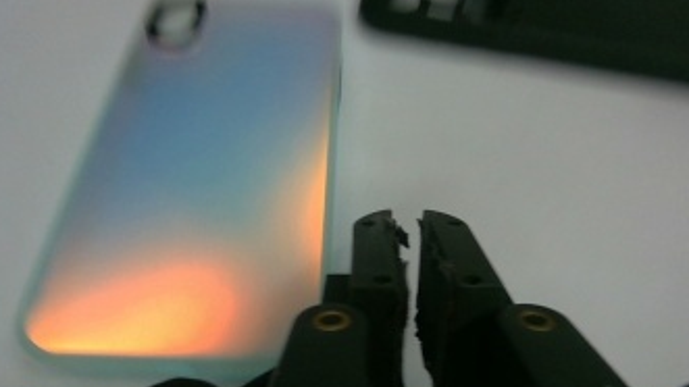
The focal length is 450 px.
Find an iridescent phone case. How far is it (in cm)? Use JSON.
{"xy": [177, 279], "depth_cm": 12.3}
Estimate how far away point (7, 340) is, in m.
0.113
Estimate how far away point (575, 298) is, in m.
0.133
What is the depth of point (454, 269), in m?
0.081
